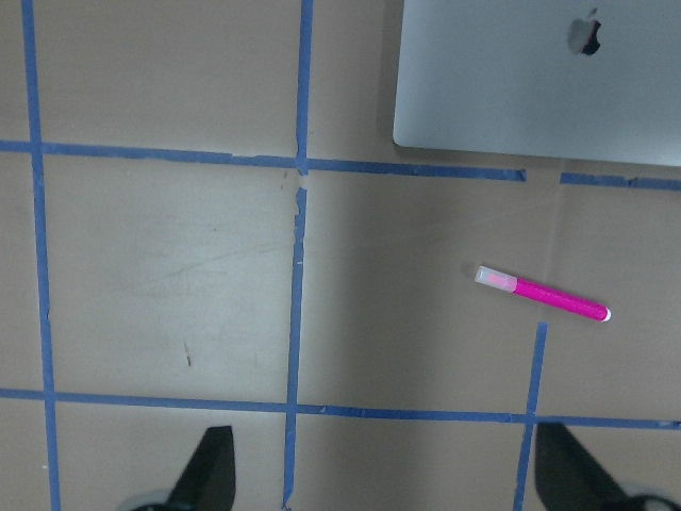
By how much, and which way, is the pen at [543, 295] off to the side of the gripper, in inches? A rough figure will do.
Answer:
7 right
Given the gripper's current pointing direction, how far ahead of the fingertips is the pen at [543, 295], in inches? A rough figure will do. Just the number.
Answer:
12
